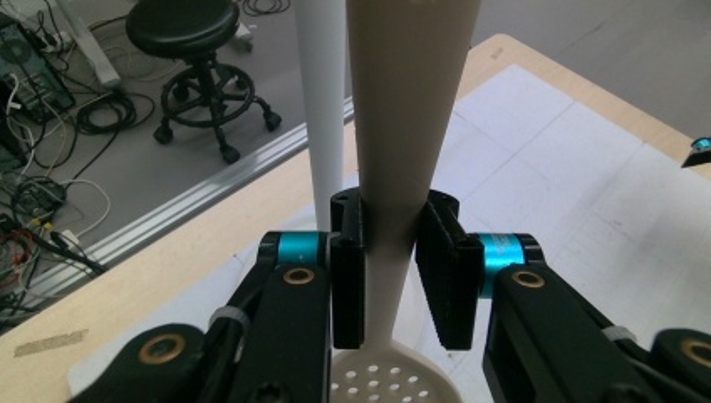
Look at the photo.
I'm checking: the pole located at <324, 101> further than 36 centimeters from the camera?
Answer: nope
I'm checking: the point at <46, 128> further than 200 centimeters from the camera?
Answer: nope
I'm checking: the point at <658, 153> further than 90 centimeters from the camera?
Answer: nope
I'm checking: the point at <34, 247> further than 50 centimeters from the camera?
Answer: yep
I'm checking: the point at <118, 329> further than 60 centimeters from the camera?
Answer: nope
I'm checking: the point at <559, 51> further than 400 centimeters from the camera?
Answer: nope
